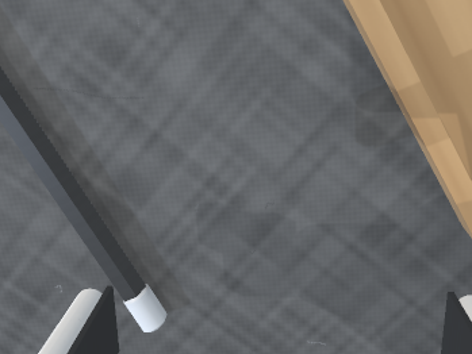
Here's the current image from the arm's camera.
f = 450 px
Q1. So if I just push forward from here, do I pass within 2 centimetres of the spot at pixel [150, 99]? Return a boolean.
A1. False

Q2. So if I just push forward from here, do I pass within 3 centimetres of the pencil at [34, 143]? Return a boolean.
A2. False

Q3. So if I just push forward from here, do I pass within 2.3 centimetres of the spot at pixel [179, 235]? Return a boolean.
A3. False

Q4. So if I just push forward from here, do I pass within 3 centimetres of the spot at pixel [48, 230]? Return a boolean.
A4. False

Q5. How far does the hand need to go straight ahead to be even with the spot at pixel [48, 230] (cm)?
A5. 5.3 centimetres.

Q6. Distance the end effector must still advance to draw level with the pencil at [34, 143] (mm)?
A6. 44 millimetres.

